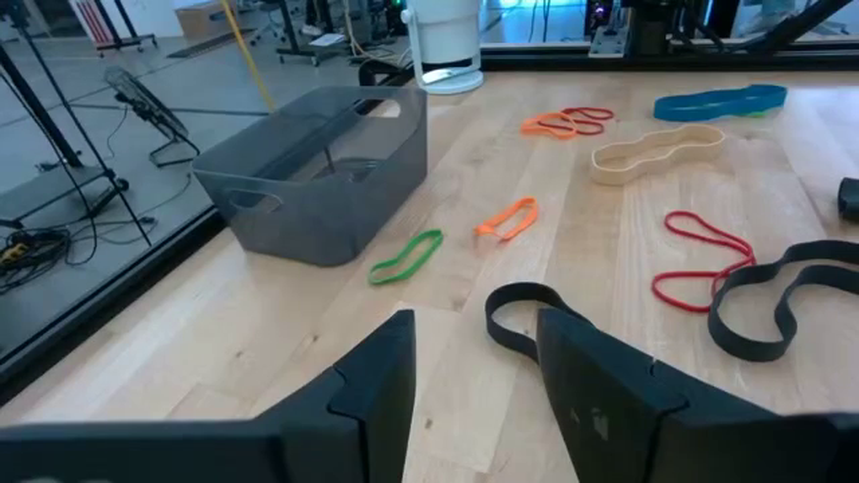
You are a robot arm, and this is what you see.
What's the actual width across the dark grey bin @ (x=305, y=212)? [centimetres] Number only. 19.6
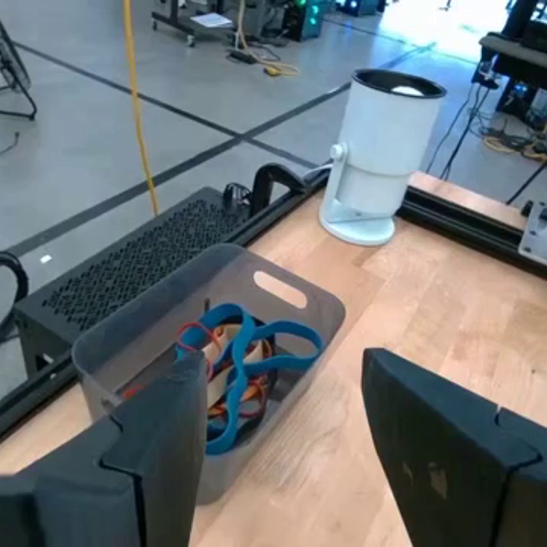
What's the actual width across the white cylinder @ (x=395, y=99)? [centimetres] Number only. 9.6
